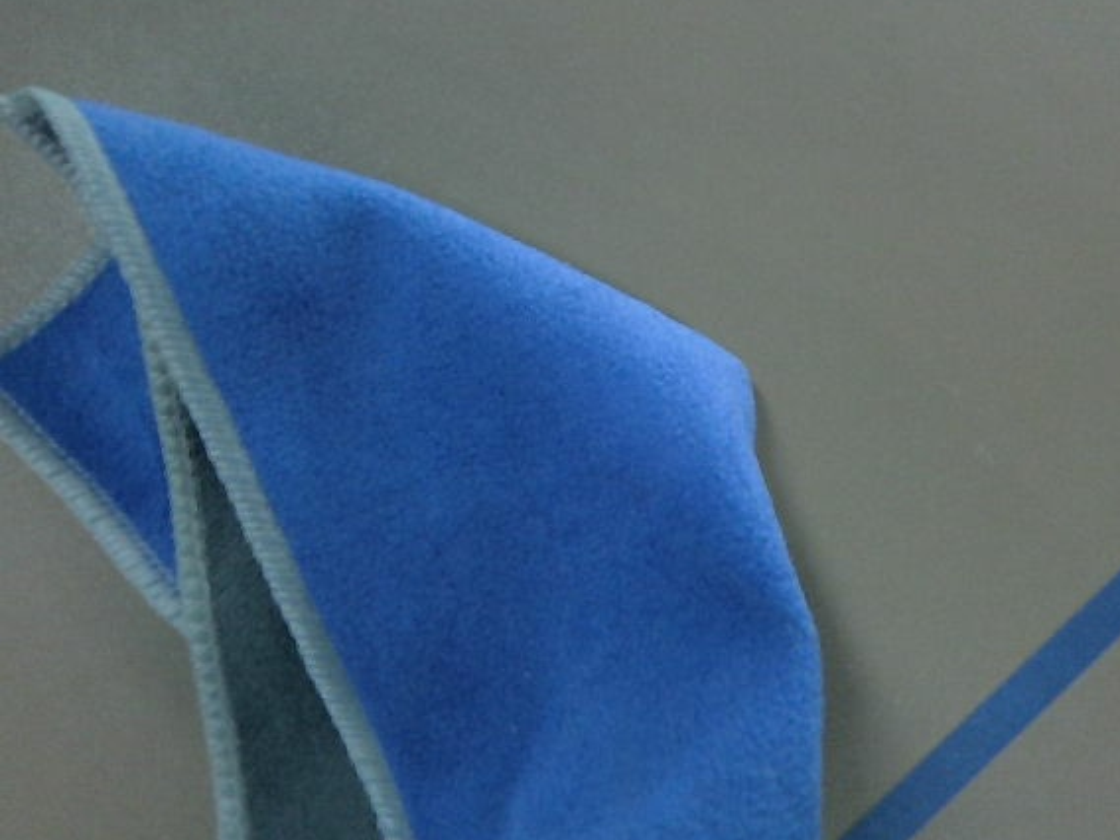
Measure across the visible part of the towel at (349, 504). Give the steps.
True size ≈ 14.5 cm
Endpoints: (68, 504), (771, 504)
Apparent size = 771 − 68 = 703 px
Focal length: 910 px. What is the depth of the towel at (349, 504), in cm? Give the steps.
Depth = focal length × true size ÷ apparent size = 910 × 14.5 ÷ 703 = 18.8 cm
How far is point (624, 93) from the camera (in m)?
0.22
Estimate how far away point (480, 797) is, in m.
0.19
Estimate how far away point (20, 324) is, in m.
0.20
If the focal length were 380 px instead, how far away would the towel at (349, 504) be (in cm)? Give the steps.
Depth = focal length × true size ÷ apparent size = 380 × 14.5 ÷ 703 = 7.8 cm
